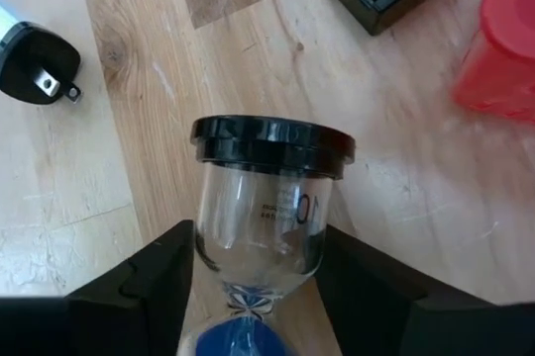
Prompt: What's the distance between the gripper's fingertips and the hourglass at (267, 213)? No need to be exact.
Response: 1 in

